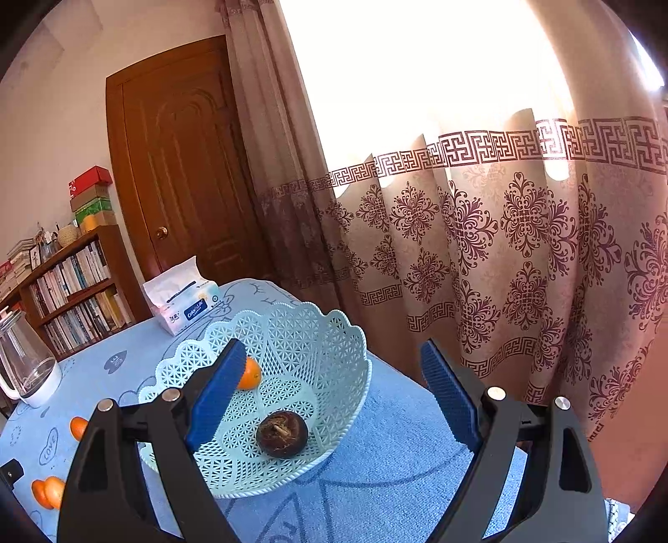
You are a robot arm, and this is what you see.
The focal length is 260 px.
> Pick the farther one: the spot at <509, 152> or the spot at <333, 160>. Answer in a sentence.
The spot at <333, 160> is further away.
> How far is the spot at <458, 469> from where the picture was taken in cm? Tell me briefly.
11.3 cm.
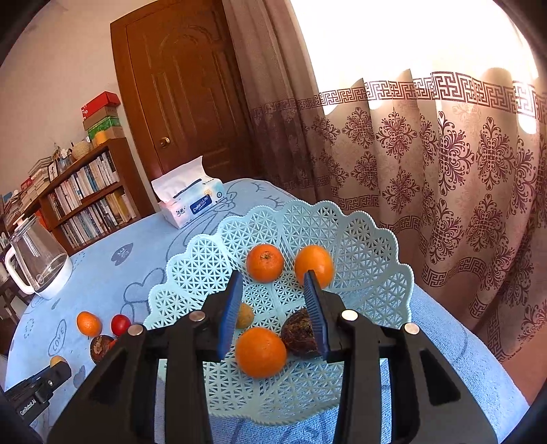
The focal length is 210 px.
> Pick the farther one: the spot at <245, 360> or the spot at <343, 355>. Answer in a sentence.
The spot at <245, 360> is further away.
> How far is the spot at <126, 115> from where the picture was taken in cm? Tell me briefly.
100.0 cm.
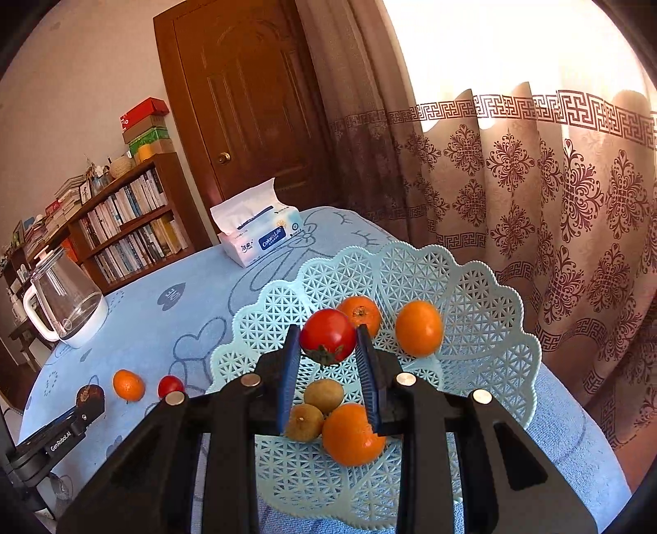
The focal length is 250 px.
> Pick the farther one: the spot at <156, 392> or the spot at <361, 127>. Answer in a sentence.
The spot at <361, 127> is further away.
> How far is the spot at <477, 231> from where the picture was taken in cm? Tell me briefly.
66.4 cm.
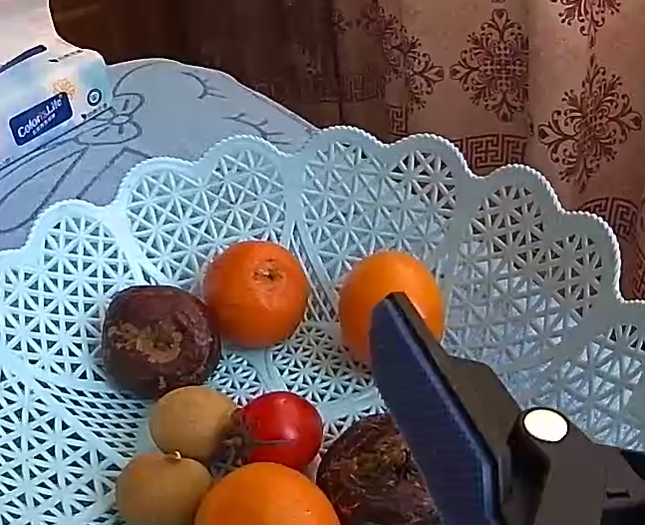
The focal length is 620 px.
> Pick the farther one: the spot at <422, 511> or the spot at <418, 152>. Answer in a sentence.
The spot at <418, 152> is further away.
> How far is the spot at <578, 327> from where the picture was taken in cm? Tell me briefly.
18.4 cm.
